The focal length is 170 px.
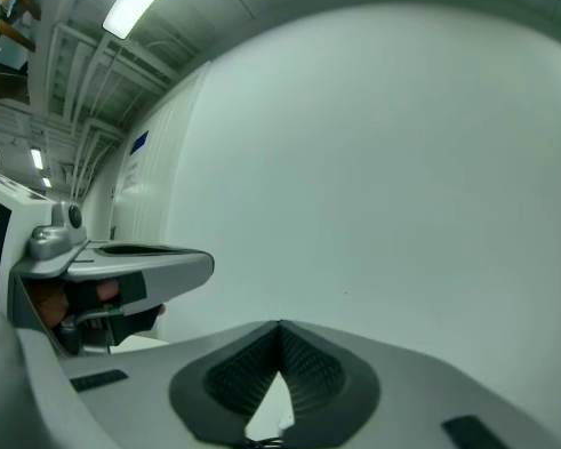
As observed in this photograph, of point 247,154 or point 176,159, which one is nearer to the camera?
point 247,154

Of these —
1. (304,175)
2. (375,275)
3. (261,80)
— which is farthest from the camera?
(261,80)

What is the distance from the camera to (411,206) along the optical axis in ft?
0.79

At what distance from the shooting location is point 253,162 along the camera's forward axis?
396 millimetres

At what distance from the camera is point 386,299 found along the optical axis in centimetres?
24.0

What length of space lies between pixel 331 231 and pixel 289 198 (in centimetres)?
10.6

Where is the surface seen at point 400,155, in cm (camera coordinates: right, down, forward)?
(20.7, -12.1, 25.6)

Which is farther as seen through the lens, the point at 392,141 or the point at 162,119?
the point at 162,119

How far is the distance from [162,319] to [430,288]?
2.333 feet

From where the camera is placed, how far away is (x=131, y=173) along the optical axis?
80.8 cm

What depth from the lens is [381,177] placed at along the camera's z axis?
0.880 ft

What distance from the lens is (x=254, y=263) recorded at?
35.5 centimetres

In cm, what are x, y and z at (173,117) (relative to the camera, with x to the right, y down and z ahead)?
(-51.5, -52.6, 68.8)

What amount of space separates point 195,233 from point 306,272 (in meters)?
0.32

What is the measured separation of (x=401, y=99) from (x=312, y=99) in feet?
0.63

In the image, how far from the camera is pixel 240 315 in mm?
350

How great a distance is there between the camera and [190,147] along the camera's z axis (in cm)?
54.0

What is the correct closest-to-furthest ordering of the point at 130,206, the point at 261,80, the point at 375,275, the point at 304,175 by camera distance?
1. the point at 375,275
2. the point at 304,175
3. the point at 261,80
4. the point at 130,206

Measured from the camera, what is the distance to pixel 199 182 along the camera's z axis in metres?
0.48

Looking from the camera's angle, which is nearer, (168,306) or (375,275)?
(375,275)

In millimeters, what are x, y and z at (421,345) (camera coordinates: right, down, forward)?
(234, 197, 199)

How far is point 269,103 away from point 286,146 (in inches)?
6.52

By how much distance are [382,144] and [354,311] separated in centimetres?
29.8
